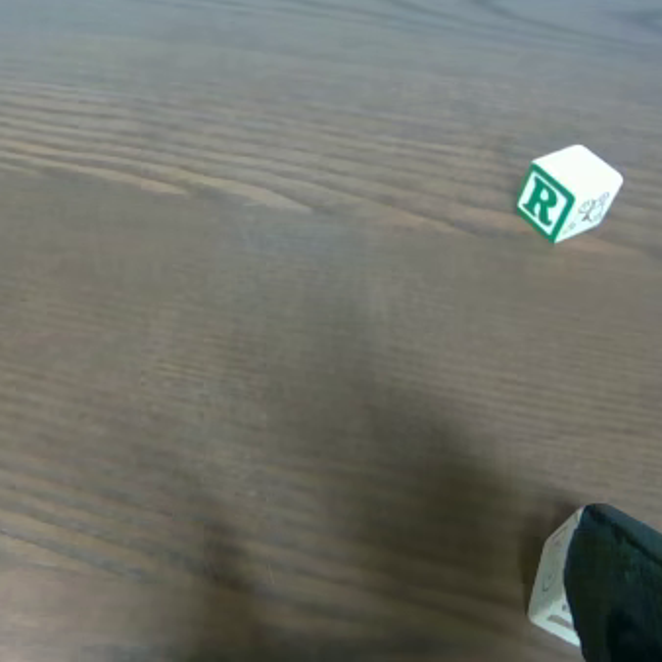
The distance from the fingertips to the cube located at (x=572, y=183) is 249 mm.
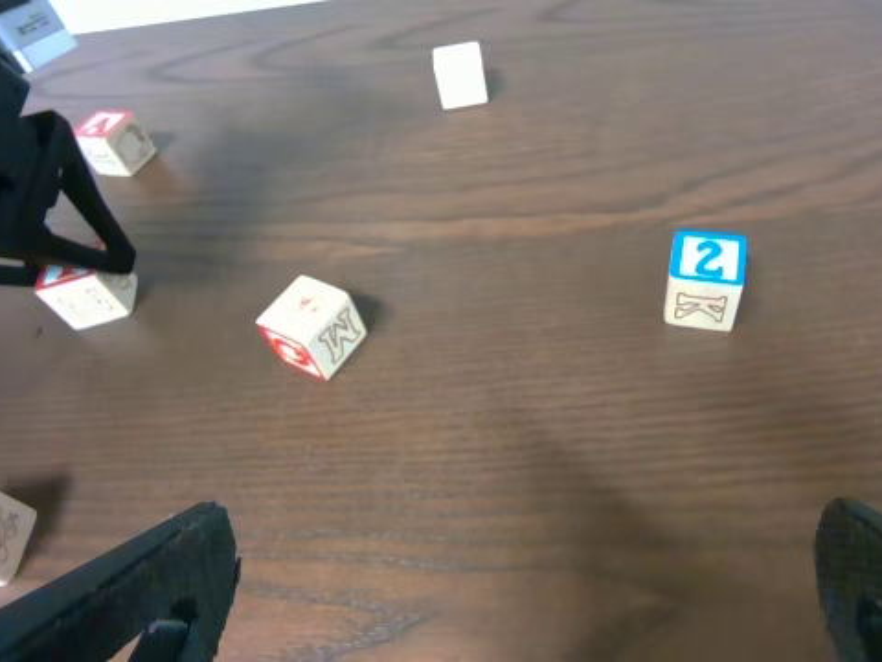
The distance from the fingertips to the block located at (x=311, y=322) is 183 mm.
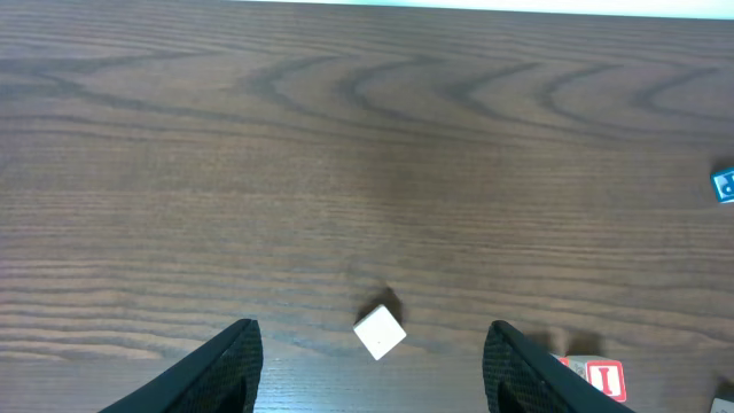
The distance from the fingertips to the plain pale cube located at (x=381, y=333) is 206 mm.
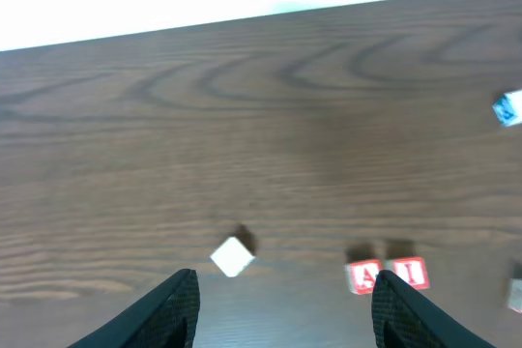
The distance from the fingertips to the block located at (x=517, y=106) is 400 mm.
